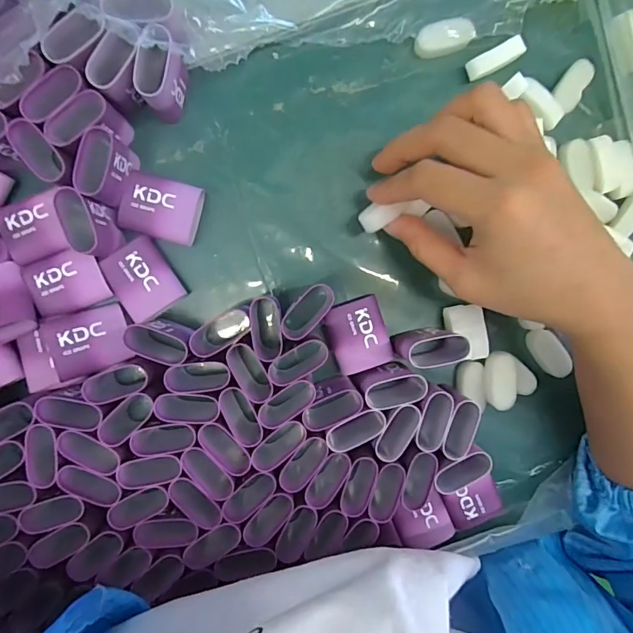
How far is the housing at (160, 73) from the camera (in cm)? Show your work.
Edges: (168, 30), (158, 118)
Actual size ~ 4.8 cm
Apparent size = sqrt((168 - 158)**2 + (118 - 30)**2) = 89 px
Focal length ~ 440 px
Depth = focal length * actual size / apparent size = 440 * 4.8 / 89 = 23.7 cm
